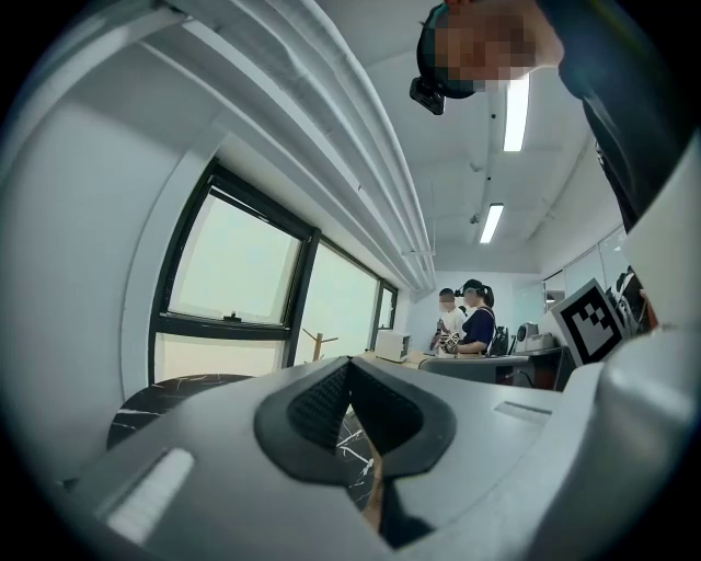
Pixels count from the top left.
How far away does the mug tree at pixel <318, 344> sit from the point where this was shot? 576 millimetres.
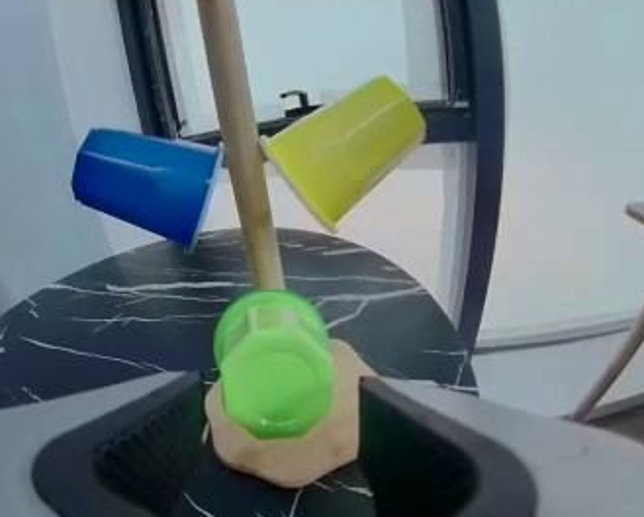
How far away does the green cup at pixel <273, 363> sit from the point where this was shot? 115 millimetres.
